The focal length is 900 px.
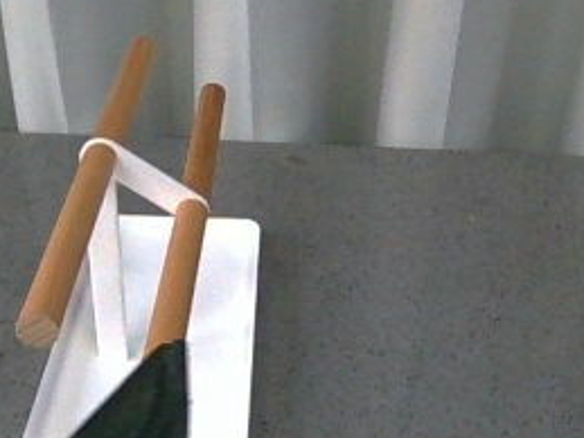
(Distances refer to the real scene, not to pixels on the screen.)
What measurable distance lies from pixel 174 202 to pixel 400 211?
239 millimetres

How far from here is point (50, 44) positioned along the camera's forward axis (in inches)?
25.62

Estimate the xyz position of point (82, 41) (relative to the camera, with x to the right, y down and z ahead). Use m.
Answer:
(-0.155, -0.131, 0.665)

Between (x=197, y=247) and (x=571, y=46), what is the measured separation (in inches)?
16.62

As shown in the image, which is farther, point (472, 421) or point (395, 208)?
point (395, 208)

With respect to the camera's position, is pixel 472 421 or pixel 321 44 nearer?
pixel 472 421

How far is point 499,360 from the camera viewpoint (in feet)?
1.66

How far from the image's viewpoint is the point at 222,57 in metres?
0.67

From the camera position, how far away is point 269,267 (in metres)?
0.57

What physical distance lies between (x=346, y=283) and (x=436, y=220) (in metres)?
0.10

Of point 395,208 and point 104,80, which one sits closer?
point 395,208

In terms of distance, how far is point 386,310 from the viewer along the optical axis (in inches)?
21.23

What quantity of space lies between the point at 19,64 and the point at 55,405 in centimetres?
31.1

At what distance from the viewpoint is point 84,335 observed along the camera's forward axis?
1.653 feet

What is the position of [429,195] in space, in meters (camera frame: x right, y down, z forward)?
(0.100, -0.017, 0.653)

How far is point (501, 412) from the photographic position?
0.47 meters

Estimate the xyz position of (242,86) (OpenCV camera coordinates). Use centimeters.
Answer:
(-3.7, -9.9, 67.6)

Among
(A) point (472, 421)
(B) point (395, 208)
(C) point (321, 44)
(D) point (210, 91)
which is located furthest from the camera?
(C) point (321, 44)

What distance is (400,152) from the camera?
703 millimetres

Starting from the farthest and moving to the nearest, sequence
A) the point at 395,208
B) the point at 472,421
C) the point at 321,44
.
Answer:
the point at 321,44
the point at 395,208
the point at 472,421

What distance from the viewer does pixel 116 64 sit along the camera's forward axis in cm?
69.3

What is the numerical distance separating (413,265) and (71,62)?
296mm

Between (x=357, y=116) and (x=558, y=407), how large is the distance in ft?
1.05
